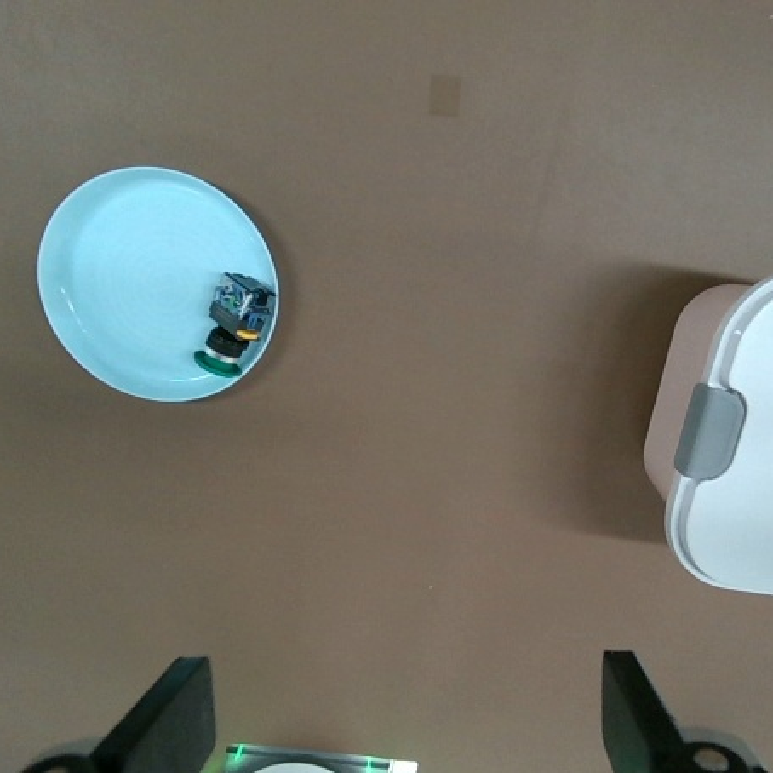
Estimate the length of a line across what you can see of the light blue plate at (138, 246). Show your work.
Real span ≈ 18.1 cm
Edges: (106, 382), (196, 180)
Apparent span = √((196 - 106)² + (382 - 180)²) = 221 px
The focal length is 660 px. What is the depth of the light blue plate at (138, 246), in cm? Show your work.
Depth = focal length × real span / apparent span = 660 × 18.1 / 221 = 54.1 cm
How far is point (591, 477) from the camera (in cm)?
61.7
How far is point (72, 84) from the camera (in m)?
0.49
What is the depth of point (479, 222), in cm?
54.1
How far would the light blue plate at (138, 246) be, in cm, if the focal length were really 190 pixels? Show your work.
Depth = focal length × real span / apparent span = 190 × 18.1 / 221 = 15.6 cm
